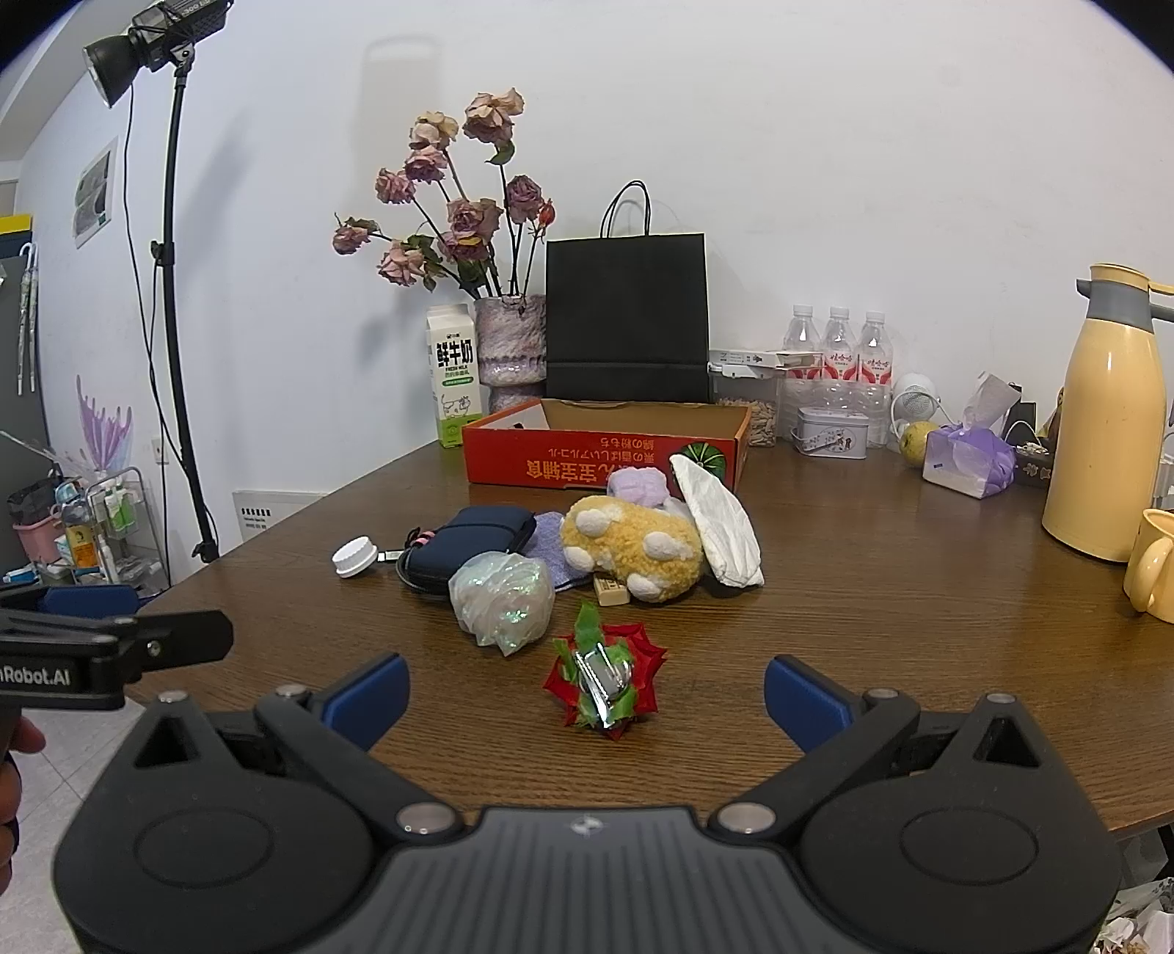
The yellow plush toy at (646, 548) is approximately 2.1 inches in width.
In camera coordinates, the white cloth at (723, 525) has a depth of 15.6 inches.
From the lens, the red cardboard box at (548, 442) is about 23.7 inches away.
